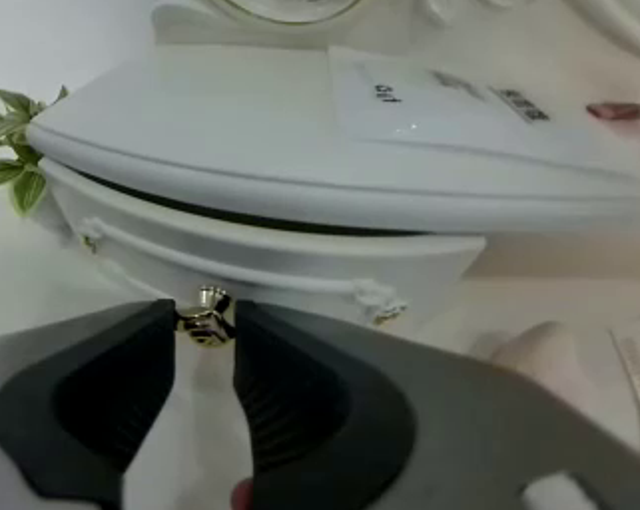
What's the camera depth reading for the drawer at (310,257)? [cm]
10.6 centimetres
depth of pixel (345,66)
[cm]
13.8 centimetres
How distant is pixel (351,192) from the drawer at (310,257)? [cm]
2.9 centimetres
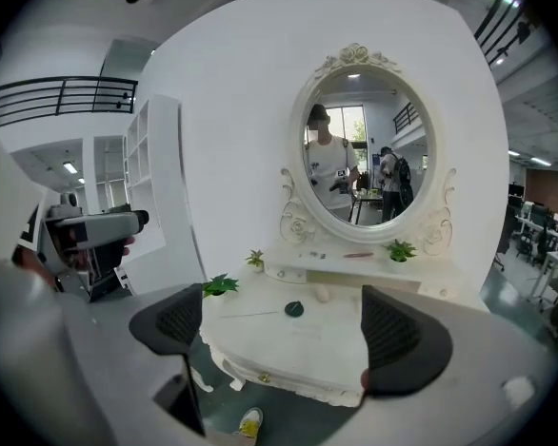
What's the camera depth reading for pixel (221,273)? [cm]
113.1 centimetres
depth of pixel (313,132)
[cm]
46.0 centimetres
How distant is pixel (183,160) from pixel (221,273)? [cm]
98.8 centimetres
